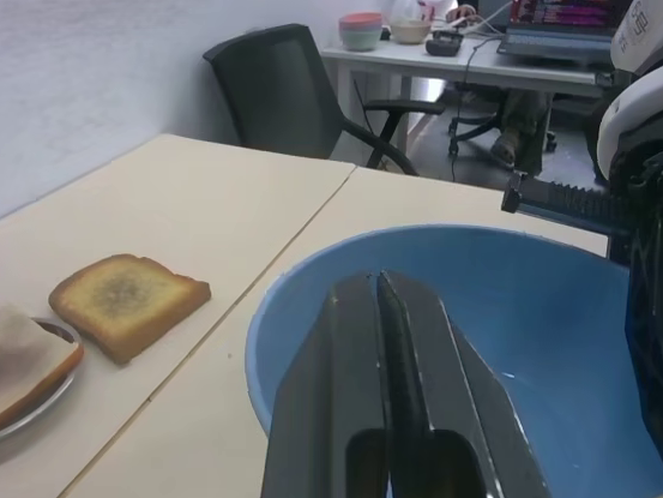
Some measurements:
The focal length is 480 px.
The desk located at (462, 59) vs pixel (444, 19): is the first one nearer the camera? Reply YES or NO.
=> YES.
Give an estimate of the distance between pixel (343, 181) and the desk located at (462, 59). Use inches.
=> About 31.6 inches.
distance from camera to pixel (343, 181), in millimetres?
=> About 689 millimetres.
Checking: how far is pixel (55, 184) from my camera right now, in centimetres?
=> About 72.0 centimetres.
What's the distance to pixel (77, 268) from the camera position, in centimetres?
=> About 51.0 centimetres.
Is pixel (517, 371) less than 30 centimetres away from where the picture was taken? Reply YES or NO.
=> YES.
